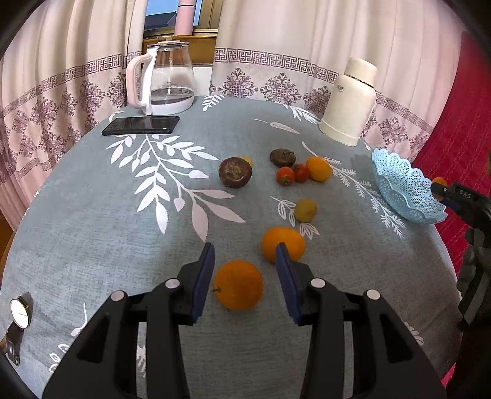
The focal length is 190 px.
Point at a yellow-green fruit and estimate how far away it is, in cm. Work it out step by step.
Pixel: (305, 209)
Endpoints: (293, 211), (317, 211)
Size in the image = 317 - 293 = 24 px
Physical size: about 2.9 cm
Depth = focal length * physical size / size in the image = 190 * 2.9 / 24 = 23.0 cm
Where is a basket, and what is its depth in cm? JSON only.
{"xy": [402, 187], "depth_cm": 32.8}
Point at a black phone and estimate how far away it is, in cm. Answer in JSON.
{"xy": [141, 125], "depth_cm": 32.8}
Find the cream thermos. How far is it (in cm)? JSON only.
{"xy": [350, 103], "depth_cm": 37.5}
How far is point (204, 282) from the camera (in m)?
0.085
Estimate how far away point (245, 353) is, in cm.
11.1
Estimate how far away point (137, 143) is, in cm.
29.1
